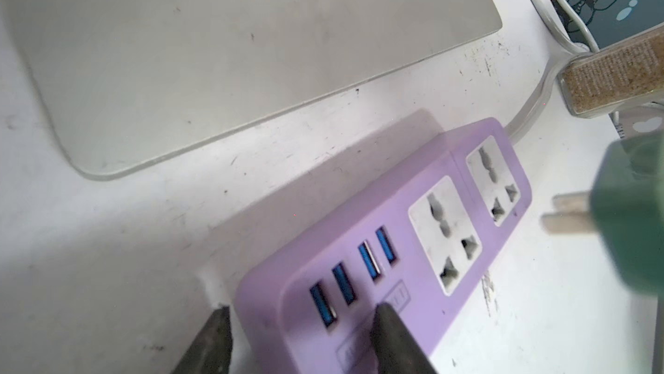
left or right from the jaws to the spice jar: Right
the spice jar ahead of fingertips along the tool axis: 0.20m
